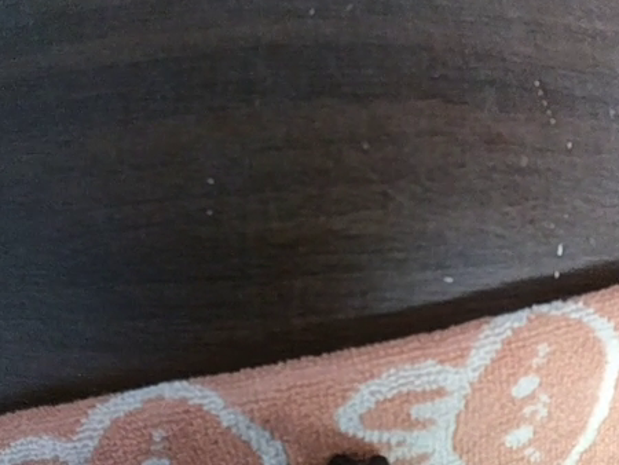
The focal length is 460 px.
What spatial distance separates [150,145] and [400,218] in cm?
5.4

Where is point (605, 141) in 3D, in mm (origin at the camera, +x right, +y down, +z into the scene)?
(72, -23, 95)

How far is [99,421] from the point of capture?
0.087m

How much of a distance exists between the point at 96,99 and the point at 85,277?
0.038 m

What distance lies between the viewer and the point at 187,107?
91 millimetres

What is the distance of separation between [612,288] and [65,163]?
0.426 ft

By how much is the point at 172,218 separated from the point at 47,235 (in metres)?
0.030

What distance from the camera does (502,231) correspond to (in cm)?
9.5

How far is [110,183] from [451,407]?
85 mm

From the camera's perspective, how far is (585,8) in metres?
0.094

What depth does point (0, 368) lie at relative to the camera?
0.300 ft

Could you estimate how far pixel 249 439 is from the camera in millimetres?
87

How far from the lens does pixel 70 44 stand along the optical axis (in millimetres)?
89

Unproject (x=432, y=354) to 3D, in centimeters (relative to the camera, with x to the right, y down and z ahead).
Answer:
(2.5, 2.5, 9.0)

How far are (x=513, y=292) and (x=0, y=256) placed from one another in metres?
0.117

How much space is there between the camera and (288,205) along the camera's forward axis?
3.66 inches

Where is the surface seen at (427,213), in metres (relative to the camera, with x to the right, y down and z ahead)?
(0.024, -0.004, 0.094)

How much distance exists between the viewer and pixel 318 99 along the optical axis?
3.64 inches
